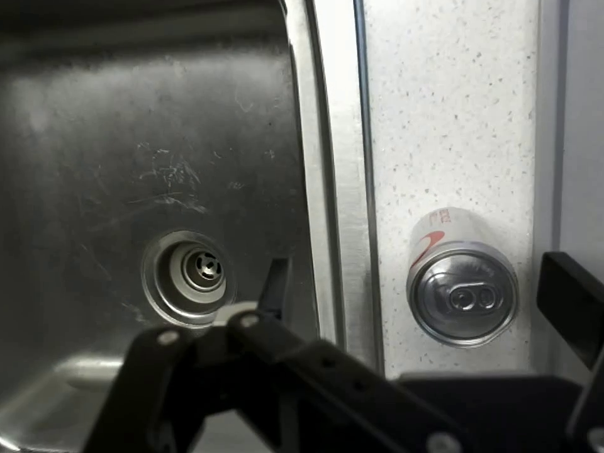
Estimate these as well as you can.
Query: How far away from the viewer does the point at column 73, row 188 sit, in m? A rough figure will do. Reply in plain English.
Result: From the lens, the point at column 73, row 188 is about 0.54 m away.
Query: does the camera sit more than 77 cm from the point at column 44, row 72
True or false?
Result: false
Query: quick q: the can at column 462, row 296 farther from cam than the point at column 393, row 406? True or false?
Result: true
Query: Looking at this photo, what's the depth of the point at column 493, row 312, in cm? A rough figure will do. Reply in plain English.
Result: In this image, the depth of the point at column 493, row 312 is roughly 23 cm.
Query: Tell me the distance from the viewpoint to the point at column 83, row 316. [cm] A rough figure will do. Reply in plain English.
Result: The depth of the point at column 83, row 316 is 58 cm.
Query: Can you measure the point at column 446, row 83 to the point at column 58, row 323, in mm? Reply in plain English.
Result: Measured point to point, the point at column 446, row 83 and the point at column 58, row 323 are 530 mm apart.
